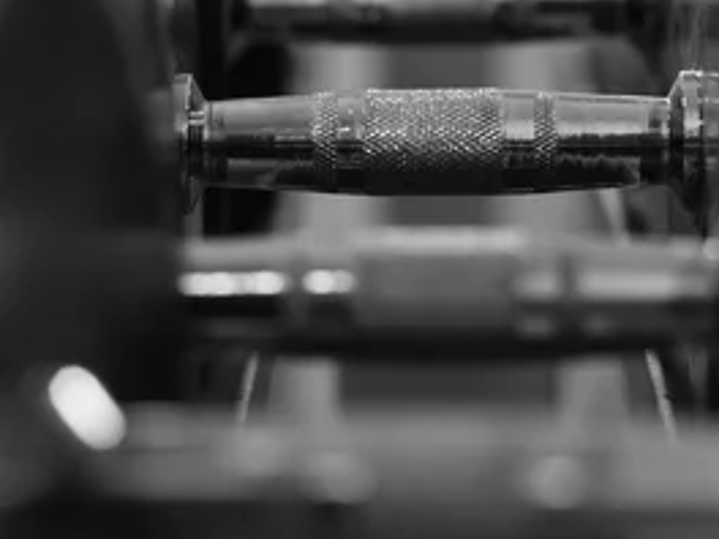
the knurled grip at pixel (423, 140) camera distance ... 0.998 m
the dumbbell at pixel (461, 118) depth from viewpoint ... 0.996 m
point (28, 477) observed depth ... 0.734 m
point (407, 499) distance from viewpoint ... 0.741 m
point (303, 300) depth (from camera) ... 0.829 m
